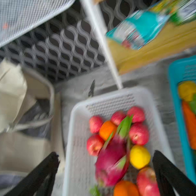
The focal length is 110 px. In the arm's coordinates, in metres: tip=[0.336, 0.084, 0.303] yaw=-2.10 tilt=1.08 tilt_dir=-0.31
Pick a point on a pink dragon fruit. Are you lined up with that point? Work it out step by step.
Pink dragon fruit: at (112, 161)
Spot straight below the gripper: (139, 166)
Offset right in the image ≈ -0.062 m
Offset up in the image ≈ 0.010 m
Image right, in the arm's axes = (cos(yaw), sin(yaw)) = (cos(-2.10), sin(-2.10)) = (-0.505, -0.863)
Image up, in the arm's axes = (-sin(yaw), cos(yaw)) = (0.863, -0.505)
Move = offset right × image right + offset up × image up = -0.062 × (-0.505, -0.863) + 0.010 × (0.863, -0.505) = (0.040, 0.048) m
Goal = tip + move = (0.336, 0.084) + (0.040, 0.048) = (0.376, 0.132) m
Distance to move = √(0.040² + 0.048²) = 0.062 m
Lined up (within 0.02 m)? 0.062 ≥ 0.02, so no
